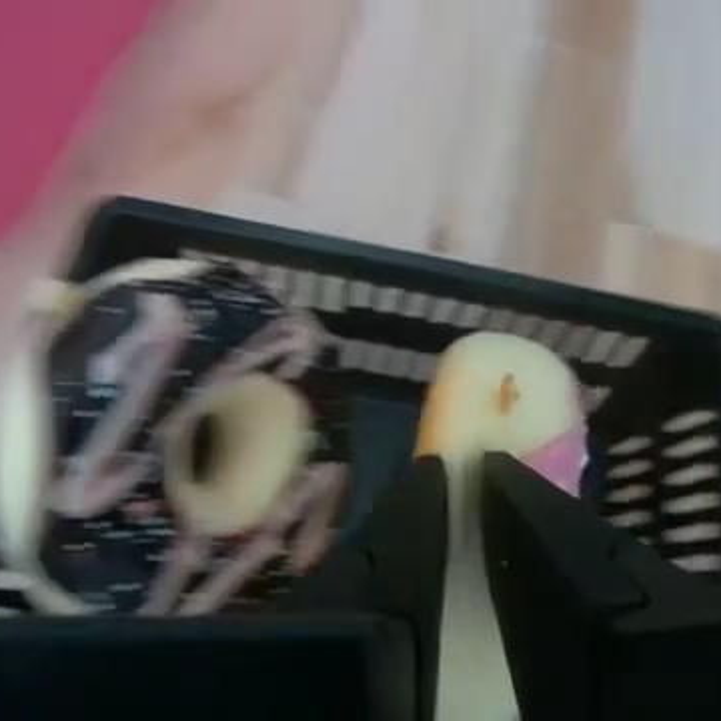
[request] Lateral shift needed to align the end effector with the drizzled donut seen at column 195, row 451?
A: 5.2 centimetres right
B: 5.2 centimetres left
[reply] B
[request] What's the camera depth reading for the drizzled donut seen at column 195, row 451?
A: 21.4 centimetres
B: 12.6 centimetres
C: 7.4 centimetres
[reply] B
